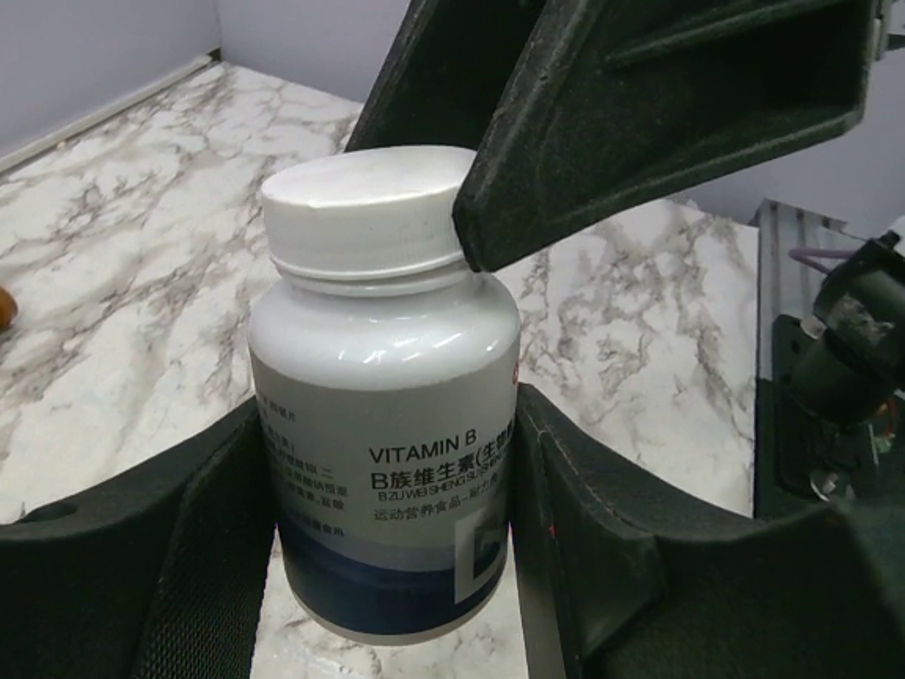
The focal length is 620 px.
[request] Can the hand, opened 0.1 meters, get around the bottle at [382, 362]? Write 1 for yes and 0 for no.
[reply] 1
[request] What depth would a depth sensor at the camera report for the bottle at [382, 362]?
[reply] 0.09 meters
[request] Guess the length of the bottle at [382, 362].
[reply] 0.09 meters
